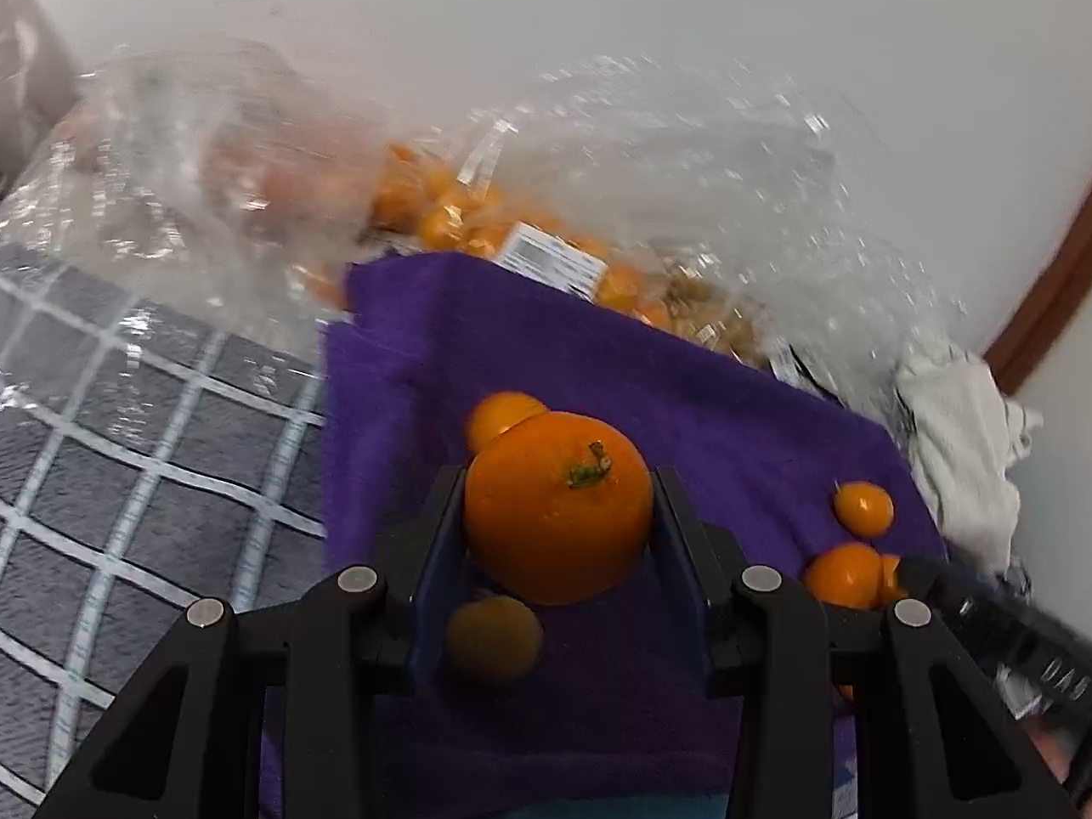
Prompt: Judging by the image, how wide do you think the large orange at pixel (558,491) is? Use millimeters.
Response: I'd put it at 38 millimeters.

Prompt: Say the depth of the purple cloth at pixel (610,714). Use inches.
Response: Depth: 5.4 inches.

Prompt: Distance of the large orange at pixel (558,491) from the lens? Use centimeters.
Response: Depth: 9.5 centimeters.

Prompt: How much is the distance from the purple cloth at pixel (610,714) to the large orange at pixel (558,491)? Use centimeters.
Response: Around 10.2 centimeters.

